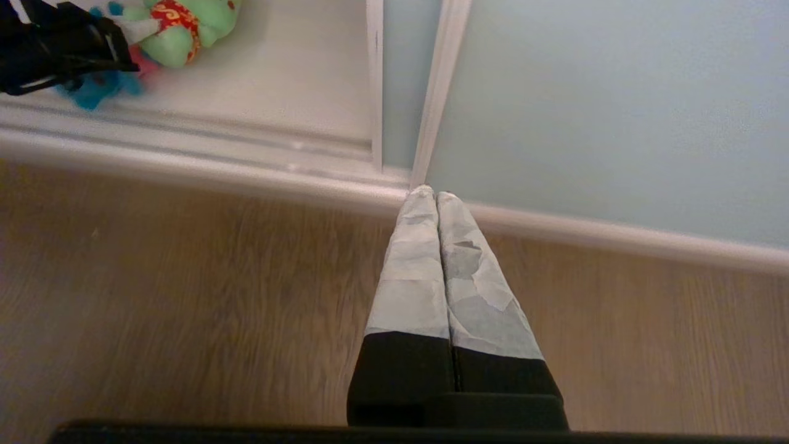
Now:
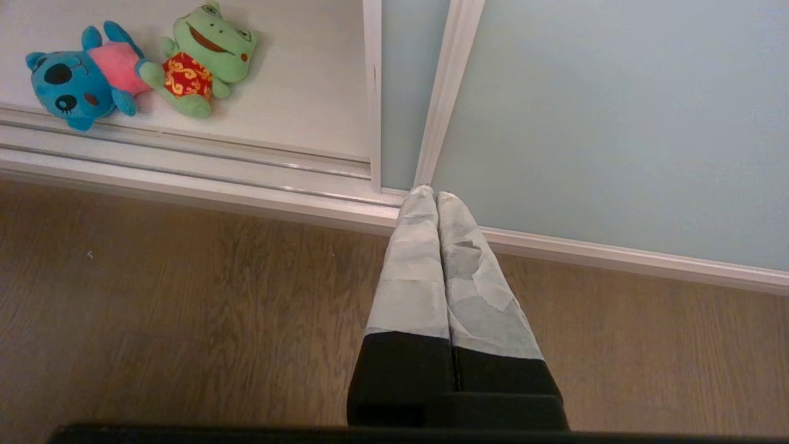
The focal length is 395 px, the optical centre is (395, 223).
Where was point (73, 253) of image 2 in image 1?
[78, 233]
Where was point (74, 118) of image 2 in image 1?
[81, 96]
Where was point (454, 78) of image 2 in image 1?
[456, 37]
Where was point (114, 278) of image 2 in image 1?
[119, 257]
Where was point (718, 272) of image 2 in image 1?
[715, 250]
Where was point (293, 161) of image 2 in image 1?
[297, 141]
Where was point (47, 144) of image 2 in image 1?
[52, 125]
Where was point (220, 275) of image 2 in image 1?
[224, 254]
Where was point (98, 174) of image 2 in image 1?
[103, 154]
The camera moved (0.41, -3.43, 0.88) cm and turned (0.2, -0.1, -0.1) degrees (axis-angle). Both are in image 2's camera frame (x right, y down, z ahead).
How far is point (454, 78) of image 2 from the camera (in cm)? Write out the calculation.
Same point in image 1: (456, 37)
Lens distortion: small
Corrected for the turn = (456, 37) rotated by (-0.2, 0.1, 0.1) degrees = (457, 39)
Shift in y = 39 - 78 = -39 px
Pixels from centre = 39 - 223 = -184 px
Depth = (focal length × move down - pixels from centre × move ahead) / shift = (395 × (-3.43) - (-184) × 0.88) / (-39) = (-1354.85 - (-161.92)) / (-39) = -1192.93 / (-39) = 30.6 cm
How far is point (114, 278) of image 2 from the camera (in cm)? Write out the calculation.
Same point in image 1: (119, 257)
Lens distortion: small
Corrected for the turn = (119, 257) rotated by (-0.2, 0.1, 0.1) degrees = (120, 258)
Shift in y = 258 - 278 = -20 px
Pixels from centre = 258 - 223 = 35 px
Depth = (focal length × move down - pixels from centre × move ahead) / shift = (395 × (-3.43) - 35 × 0.88) / (-20) = (-1354.85 - 30.8) / (-20) = -1385.65 / (-20) = 69.3 cm
